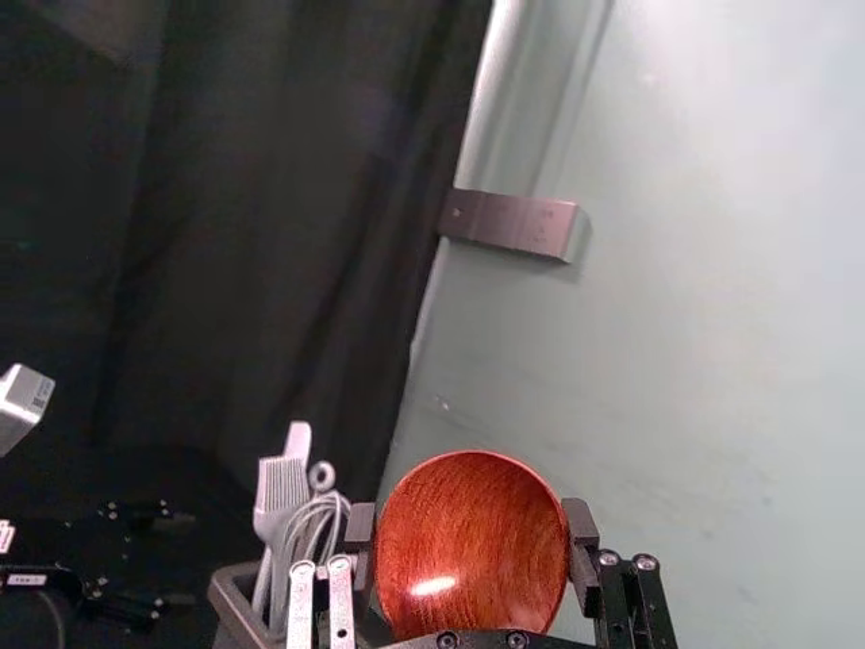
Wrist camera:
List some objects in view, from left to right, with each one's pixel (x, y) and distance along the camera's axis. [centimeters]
1. gray utensil holder: [230, 590], 32.9 cm
2. black curtain: [258, 189], 84.5 cm
3. metal block: [541, 227], 83.4 cm

